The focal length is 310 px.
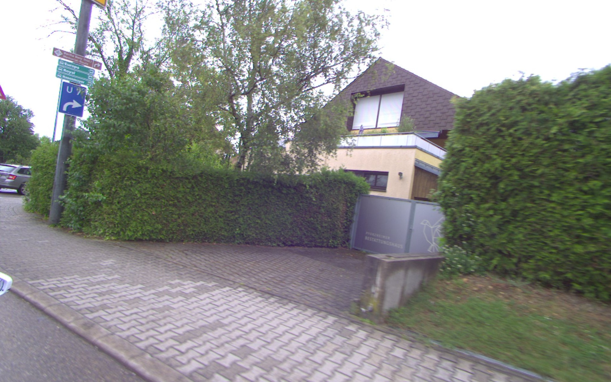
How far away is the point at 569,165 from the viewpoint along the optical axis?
149 inches

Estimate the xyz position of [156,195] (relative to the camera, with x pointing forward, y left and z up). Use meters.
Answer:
(7.15, 3.42, 0.09)

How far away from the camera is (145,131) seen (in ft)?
23.2

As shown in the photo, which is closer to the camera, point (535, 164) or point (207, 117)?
point (535, 164)

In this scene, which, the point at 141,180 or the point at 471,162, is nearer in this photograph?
the point at 471,162

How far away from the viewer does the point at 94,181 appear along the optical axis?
7167 mm

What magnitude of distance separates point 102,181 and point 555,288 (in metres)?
8.48

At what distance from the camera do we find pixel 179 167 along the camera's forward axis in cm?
755

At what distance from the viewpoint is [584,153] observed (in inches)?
146

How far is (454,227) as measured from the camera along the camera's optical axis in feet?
16.4

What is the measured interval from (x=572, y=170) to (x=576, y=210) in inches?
18.2

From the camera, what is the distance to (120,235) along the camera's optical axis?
6.90 metres

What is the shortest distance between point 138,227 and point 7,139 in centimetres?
6101

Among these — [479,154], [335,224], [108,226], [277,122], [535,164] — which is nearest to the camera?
[535,164]

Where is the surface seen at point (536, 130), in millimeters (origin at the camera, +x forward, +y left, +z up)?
(3988, -2915, 842)

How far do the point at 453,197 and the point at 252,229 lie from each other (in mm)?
5279

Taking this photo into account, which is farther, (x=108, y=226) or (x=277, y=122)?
(x=277, y=122)

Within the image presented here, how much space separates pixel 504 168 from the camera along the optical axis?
4.32m

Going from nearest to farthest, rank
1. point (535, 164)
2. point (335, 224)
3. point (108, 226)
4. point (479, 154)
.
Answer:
point (535, 164) → point (479, 154) → point (108, 226) → point (335, 224)

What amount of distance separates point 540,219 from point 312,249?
635 cm

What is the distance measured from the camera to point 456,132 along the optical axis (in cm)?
496

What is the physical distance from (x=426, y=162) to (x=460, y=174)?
803 centimetres

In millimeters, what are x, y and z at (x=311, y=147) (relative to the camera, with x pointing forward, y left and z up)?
(8465, -110, 1348)
